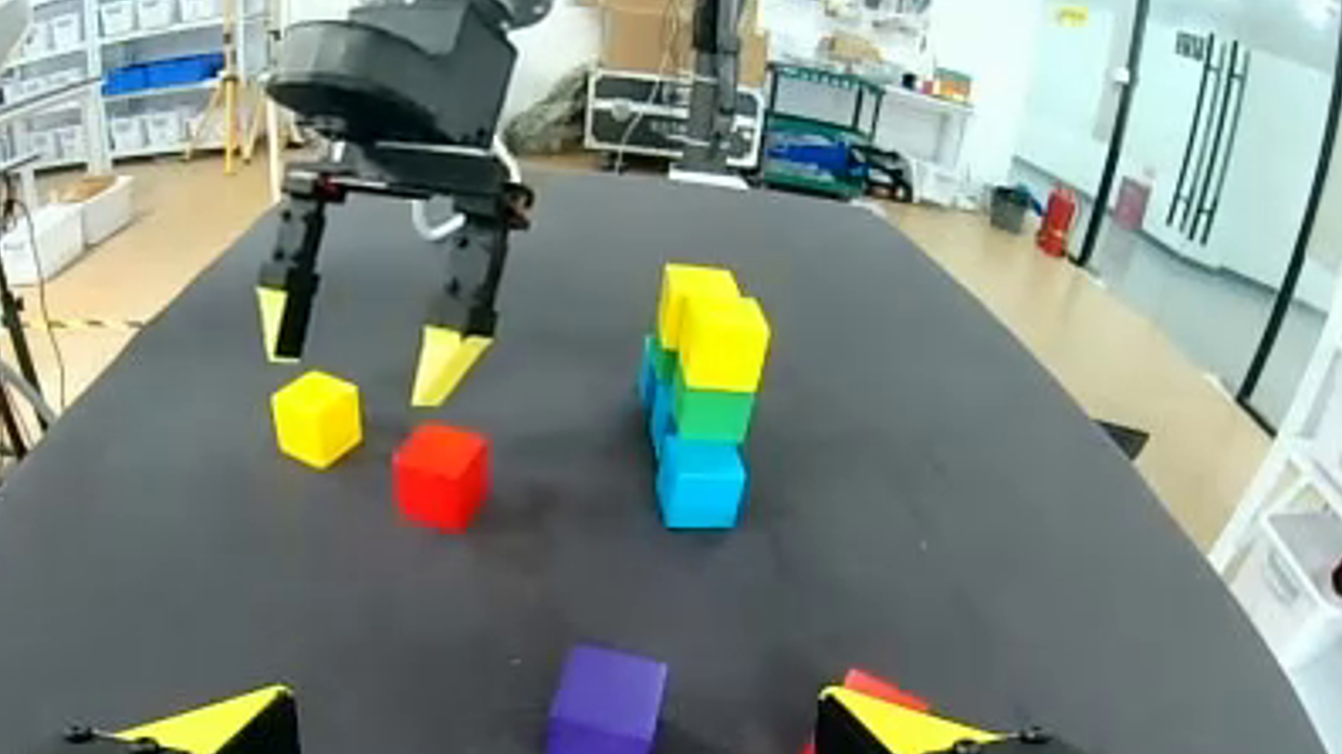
Q: Moving leftward in the image from the bright yellow cube @ column 684, row 278, is the gripper heading away from or toward the red cube @ column 444, row 458?
A: toward
Q: If the bright yellow cube @ column 684, row 278 were moved slightly rightward in the frame, would it get farther from the red cube @ column 444, row 458 in the image?
A: yes
Q: To make the purple cube @ column 603, row 725 as far from the camera as the red cube @ column 444, row 458, which way would the purple cube @ column 603, row 725 need to move, away from the camera or toward the camera?
A: away from the camera
